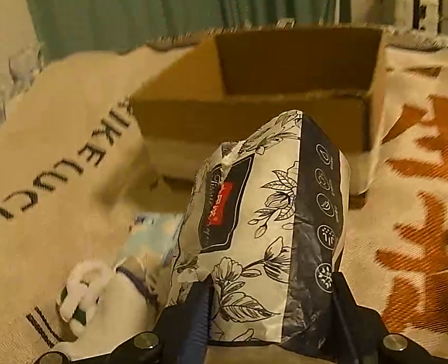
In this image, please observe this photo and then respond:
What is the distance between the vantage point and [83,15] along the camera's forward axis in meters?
1.065

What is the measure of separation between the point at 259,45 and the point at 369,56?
0.135m

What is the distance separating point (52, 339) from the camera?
22.1 centimetres

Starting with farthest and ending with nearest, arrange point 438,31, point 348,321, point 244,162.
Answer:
point 438,31, point 244,162, point 348,321

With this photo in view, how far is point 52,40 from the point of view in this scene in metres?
0.966

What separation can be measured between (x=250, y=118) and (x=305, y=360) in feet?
0.612

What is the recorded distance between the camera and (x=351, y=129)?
0.214 m

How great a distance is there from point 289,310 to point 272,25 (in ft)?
7.708

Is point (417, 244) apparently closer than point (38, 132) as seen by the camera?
Yes

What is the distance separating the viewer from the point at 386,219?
24.0 centimetres

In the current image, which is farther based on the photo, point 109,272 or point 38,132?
point 38,132

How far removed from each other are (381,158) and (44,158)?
1.363ft

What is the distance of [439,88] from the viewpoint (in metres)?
0.349

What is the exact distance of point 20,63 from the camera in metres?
0.662

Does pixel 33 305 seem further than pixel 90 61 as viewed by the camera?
No

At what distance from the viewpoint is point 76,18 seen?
3.417 feet

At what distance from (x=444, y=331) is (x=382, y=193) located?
0.141 metres

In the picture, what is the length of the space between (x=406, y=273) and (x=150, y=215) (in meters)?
0.229

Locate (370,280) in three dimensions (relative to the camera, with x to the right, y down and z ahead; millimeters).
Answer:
(101, 68, 205)

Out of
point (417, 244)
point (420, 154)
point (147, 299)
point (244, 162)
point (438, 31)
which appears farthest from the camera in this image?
point (438, 31)

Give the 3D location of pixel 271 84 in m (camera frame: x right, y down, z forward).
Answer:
(0.059, -0.127, 0.411)

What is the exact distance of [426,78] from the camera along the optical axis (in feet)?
1.204

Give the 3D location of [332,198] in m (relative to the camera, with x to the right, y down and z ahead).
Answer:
(0.039, 0.006, 0.112)
